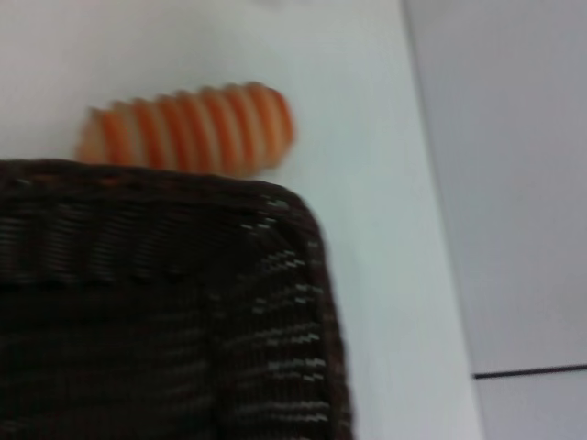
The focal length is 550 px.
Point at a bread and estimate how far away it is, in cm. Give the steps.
Position in the image: (188, 128)
Opposite edges: (77, 146), (293, 125)
Apparent span = √((293 - 77)² + (146 - 125)²) = 217 px
Real span ≈ 14.7 cm
Depth = focal length · real span / apparent span = 550 · 14.7 / 217 = 37.3 cm
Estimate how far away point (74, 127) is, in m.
0.343
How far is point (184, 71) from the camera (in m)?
0.397
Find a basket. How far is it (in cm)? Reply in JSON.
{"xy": [157, 303], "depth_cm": 33.3}
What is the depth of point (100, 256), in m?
0.298
